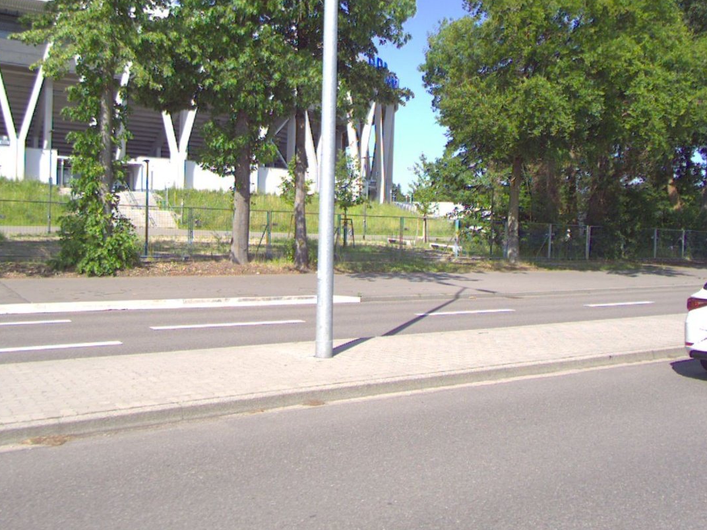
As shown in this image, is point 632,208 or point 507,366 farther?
point 632,208

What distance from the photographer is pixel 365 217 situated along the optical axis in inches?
2762

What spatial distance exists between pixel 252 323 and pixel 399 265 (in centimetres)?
1454

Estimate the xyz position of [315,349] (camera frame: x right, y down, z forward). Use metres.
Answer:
(-0.46, 0.94, 7.64)

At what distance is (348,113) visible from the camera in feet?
66.9

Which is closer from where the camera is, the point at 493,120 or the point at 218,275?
the point at 218,275

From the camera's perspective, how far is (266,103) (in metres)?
20.5

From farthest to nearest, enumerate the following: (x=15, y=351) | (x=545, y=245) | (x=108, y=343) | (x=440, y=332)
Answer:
1. (x=545, y=245)
2. (x=440, y=332)
3. (x=108, y=343)
4. (x=15, y=351)

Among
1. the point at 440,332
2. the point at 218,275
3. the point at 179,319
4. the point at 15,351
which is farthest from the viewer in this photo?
the point at 218,275

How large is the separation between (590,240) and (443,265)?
1652cm

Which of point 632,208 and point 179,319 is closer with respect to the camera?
point 179,319

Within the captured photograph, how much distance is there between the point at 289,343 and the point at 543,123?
21.2 m

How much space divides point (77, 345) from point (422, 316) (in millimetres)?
6927

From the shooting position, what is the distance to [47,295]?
42.1 feet

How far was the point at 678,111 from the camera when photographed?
2804cm

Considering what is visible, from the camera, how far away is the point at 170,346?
874 centimetres

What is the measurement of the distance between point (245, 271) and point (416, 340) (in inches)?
486

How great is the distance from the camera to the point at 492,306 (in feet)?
50.6

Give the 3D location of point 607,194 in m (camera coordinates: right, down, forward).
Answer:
(15.37, -4.21, 42.06)

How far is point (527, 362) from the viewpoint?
8072mm

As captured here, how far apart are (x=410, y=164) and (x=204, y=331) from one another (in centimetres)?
3971

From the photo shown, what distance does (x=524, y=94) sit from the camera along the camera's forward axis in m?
24.5

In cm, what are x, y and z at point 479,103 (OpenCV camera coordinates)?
(488, -615, 2615)
